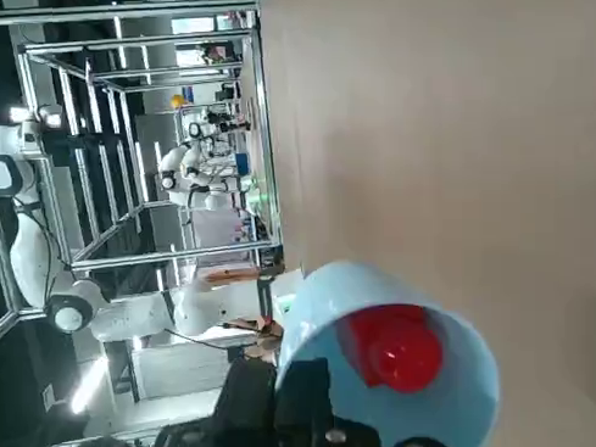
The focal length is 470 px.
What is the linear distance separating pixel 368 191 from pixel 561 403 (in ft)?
1.339

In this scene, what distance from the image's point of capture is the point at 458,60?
1.183 feet

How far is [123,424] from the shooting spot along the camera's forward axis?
19.050 ft

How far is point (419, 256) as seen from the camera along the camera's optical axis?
0.490 m

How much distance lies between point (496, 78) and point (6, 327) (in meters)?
2.174

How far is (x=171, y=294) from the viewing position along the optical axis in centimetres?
137.4

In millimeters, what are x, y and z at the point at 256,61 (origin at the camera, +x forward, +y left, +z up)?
(2511, 217, 853)

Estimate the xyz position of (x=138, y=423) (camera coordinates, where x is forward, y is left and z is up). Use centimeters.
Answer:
(585.1, 199.8, -250.7)

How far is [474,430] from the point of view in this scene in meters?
0.153

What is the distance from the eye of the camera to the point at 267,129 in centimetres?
235.5

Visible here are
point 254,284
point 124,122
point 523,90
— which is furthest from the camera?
point 124,122

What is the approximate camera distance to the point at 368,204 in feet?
2.167

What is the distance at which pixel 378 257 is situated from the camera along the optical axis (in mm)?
643

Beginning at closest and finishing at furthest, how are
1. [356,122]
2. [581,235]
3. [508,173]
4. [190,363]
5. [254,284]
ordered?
[581,235] < [508,173] < [356,122] < [254,284] < [190,363]

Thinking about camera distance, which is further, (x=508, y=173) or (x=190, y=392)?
(x=190, y=392)

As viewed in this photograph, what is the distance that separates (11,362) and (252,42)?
367.1 cm

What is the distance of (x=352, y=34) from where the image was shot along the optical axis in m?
0.638

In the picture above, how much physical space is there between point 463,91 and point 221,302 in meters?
1.097

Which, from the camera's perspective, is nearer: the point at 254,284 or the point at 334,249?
the point at 334,249

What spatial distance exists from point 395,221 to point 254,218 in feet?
11.379

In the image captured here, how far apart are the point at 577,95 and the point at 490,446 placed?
287 millimetres

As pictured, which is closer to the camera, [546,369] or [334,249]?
[546,369]

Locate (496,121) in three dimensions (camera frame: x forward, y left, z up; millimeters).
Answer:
(318, -135, 69)
